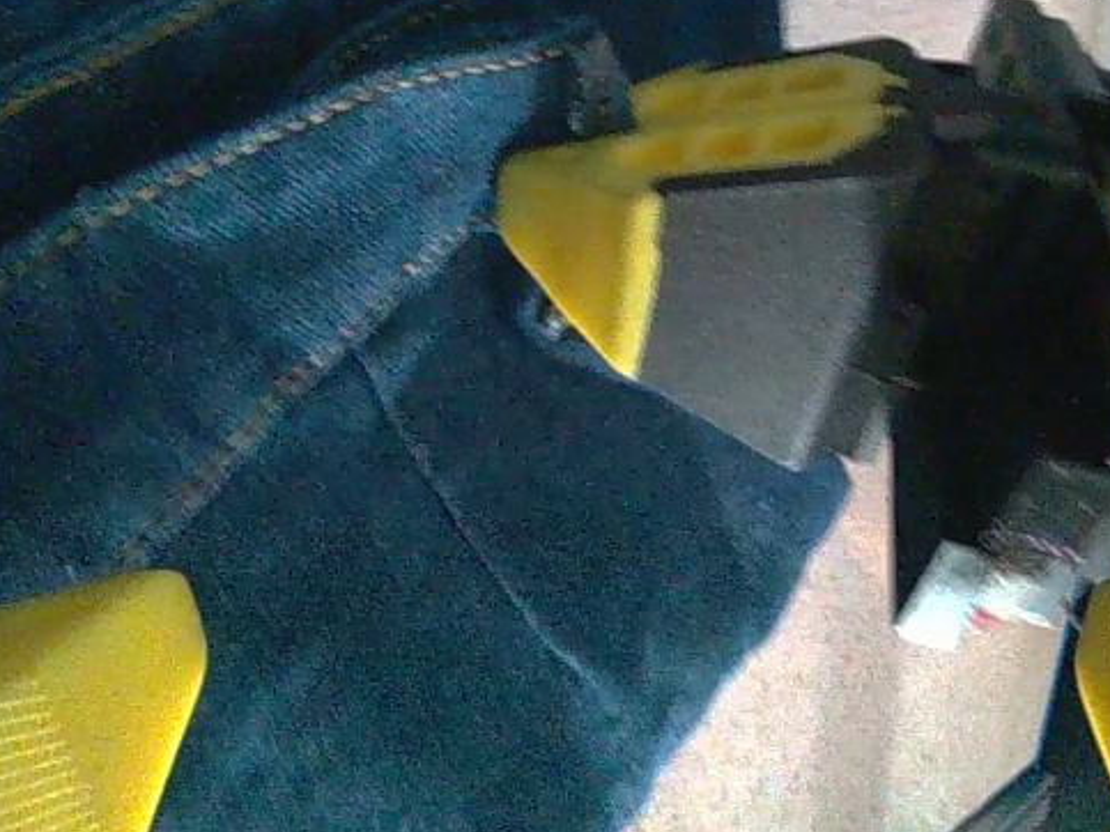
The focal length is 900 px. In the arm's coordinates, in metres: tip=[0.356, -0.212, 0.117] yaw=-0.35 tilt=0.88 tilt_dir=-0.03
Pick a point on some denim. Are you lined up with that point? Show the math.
Denim: at (221, 334)
Going straight down, the gripper lands at: (258, 429)
Offset right in the picture ≈ -0.005 m
Offset up in the picture ≈ 0.017 m
Picture right, in the arm's axes = (cos(yaw), sin(yaw)) = (cos(-0.35), sin(-0.35)) = (0.939, -0.343)
Picture up, in the arm's axes = (-sin(yaw), cos(yaw)) = (0.343, 0.939)
Move = offset right · picture right + offset up · picture up = -0.005 · (0.939, -0.343) + 0.017 · (0.343, 0.939) = (0.001, 0.018) m
New position = tip + move = (0.356, -0.212) + (0.001, 0.018) = (0.357, -0.194) m
Length of the move = √(0.001² + 0.018²) = 0.018 m
Lined up (within 0.02 m)? 0.018 < 0.02, so yes
